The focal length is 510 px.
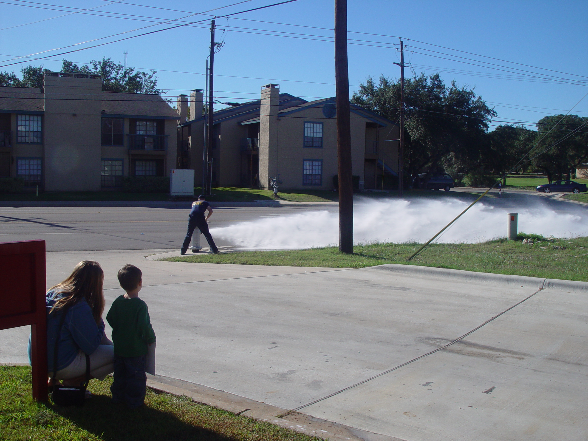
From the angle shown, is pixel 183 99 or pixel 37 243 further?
pixel 183 99

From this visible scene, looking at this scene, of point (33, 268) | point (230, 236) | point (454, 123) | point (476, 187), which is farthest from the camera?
point (476, 187)

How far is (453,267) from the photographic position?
10.0m

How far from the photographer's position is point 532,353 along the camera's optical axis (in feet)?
17.7

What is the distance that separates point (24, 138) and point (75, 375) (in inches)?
1415

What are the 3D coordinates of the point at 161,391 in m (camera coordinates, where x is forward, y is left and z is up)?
(4.21, 1.09, -1.41)

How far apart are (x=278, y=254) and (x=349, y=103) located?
3.99 m

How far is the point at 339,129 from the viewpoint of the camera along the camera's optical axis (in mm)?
12188

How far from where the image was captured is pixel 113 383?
403 cm

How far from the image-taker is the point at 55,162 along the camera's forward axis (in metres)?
35.2

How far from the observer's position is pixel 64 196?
105 ft

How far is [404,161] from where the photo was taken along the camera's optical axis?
50969 millimetres

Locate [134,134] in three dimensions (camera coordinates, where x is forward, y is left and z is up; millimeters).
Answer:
(37875, 11738, 6382)

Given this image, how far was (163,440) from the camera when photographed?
3.36 m

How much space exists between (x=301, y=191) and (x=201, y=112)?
45.1 feet

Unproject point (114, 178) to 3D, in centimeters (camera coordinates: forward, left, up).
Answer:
(3747, 1310, 304)

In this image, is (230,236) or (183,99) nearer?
(230,236)

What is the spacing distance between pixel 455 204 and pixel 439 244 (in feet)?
43.1

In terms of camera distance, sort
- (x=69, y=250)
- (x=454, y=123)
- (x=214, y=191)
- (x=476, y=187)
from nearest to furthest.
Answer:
(x=69, y=250)
(x=214, y=191)
(x=454, y=123)
(x=476, y=187)

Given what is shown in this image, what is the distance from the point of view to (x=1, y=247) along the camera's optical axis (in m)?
3.51

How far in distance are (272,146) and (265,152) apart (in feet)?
2.80

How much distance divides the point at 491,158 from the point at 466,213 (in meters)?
32.2

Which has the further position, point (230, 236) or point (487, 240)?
point (230, 236)
